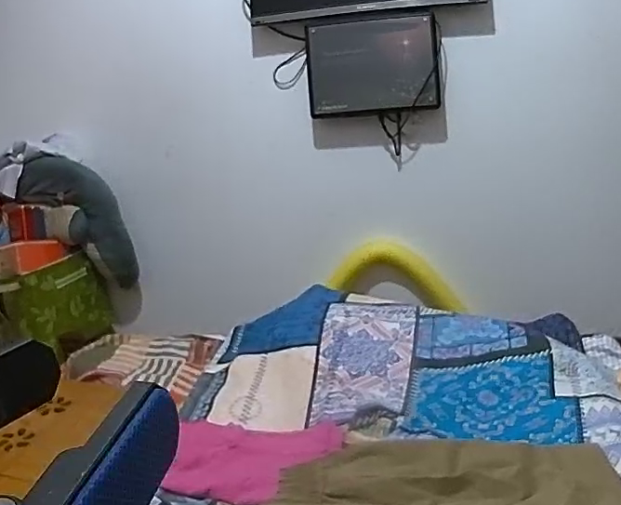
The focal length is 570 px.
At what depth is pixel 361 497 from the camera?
20.14 inches

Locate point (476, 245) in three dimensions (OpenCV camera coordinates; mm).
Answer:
(508, -19, 1715)

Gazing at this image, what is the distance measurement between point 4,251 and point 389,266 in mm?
1208

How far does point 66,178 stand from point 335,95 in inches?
36.24

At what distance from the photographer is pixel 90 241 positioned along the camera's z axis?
1.831m

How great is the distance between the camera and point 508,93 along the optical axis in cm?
158.6

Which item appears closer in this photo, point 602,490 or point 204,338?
point 602,490

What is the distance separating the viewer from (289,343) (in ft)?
3.301

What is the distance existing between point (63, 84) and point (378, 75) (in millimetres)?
1160

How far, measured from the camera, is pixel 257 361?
99.1 cm

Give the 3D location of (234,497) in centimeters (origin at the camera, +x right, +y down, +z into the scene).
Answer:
(-10.6, 31.1, 68.7)

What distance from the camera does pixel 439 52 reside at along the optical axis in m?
1.555

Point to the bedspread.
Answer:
(460,388)

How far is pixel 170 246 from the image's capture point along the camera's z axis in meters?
1.937

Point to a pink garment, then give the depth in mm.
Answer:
(256, 458), 765 mm

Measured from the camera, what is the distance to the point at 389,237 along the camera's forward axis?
5.806ft

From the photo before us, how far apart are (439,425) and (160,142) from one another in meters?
1.473

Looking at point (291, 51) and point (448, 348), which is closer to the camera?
point (448, 348)

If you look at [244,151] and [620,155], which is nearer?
[620,155]
